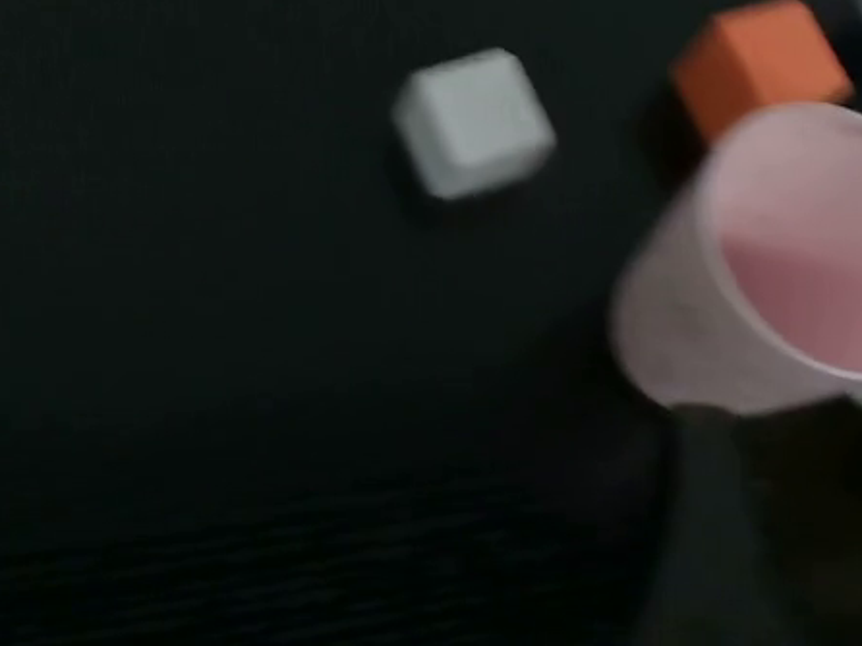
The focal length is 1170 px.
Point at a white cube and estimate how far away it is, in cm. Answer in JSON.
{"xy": [474, 120], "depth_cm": 37.1}
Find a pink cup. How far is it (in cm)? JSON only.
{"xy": [804, 262], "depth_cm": 34.8}
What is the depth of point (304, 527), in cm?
32.2
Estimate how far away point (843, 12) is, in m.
0.477
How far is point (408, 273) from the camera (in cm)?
36.8
